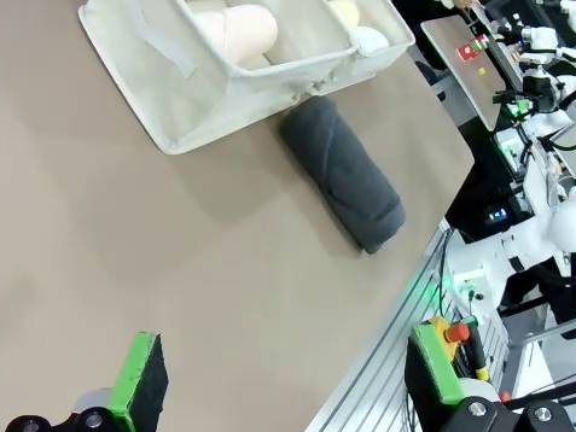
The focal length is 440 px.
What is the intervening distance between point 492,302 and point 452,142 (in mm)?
420

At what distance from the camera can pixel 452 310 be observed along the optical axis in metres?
1.010

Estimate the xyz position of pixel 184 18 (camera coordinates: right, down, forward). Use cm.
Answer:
(-9.2, -17.7, 35.7)

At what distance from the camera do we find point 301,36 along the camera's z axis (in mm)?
594

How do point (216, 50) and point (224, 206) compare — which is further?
point (224, 206)

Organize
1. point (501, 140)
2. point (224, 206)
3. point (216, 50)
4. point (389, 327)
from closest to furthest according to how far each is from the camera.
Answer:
point (216, 50) < point (224, 206) < point (389, 327) < point (501, 140)

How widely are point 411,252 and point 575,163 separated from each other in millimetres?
2585

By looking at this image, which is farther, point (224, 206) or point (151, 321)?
point (224, 206)

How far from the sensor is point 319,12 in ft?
1.874

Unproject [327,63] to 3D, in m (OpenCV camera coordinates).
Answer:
(0.049, -0.186, 0.510)

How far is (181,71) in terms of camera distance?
15.49 inches

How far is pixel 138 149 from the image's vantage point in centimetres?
42.3

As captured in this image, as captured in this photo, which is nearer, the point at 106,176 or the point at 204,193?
the point at 106,176

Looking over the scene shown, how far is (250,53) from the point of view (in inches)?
21.26

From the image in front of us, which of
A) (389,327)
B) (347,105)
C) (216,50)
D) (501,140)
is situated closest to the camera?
(216,50)

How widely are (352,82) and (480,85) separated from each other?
63.08 inches

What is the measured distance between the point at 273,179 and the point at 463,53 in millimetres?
1941

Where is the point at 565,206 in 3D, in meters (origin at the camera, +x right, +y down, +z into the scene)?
(0.625, -0.021, 0.849)

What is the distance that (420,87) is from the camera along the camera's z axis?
3.437ft

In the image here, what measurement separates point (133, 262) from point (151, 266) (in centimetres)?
1.8

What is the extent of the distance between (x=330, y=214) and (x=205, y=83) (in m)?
0.268

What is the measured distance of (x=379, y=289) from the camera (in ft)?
1.952

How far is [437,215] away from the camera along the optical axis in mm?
813
